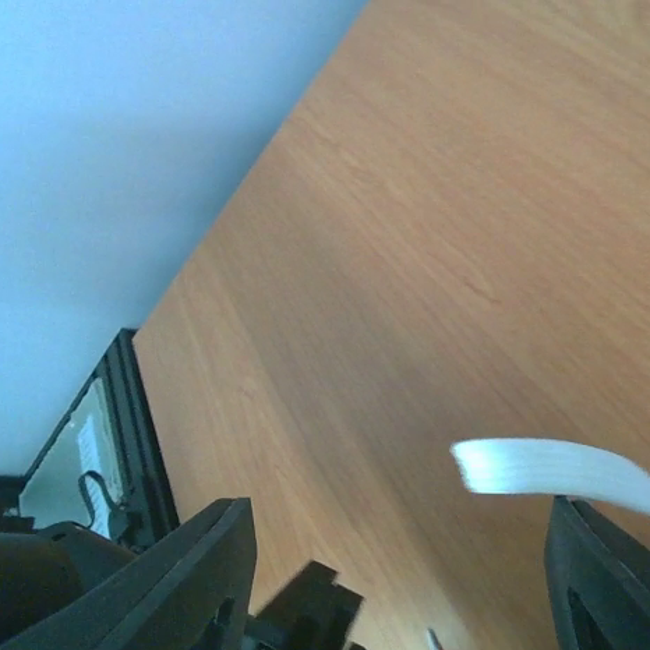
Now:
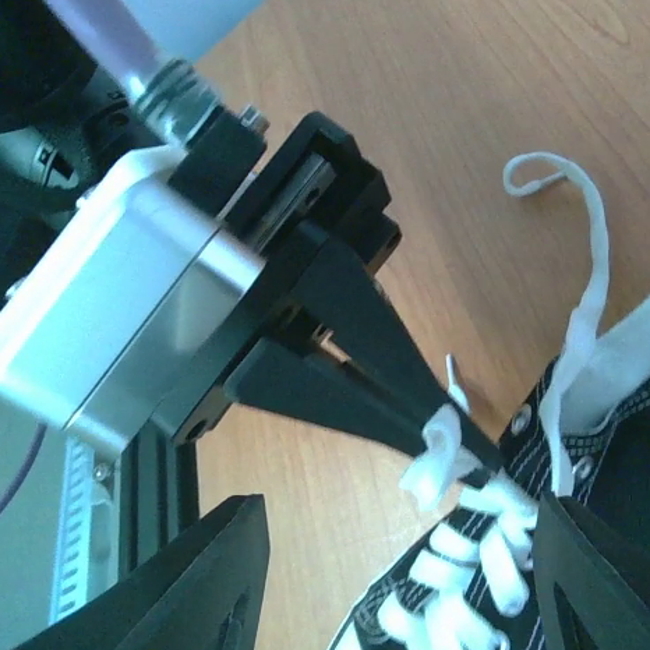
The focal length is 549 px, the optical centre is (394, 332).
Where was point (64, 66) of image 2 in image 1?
moved
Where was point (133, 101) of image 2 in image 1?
moved
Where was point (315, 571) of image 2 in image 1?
out of view
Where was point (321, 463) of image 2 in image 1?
out of view
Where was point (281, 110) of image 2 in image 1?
[229, 372]
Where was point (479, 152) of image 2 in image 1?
[404, 413]
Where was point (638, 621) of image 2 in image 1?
on the gripper
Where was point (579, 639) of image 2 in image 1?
on the gripper
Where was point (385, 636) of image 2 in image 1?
out of view
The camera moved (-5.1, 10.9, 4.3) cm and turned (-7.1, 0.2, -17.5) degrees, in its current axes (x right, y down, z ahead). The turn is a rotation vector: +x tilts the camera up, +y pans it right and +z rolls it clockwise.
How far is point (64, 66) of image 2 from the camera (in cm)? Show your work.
In image 1: it moved, so can't triangulate
Depth: about 14.2 cm
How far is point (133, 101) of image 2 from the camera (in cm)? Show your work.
In image 1: it moved, so can't triangulate
Depth: about 9.0 cm
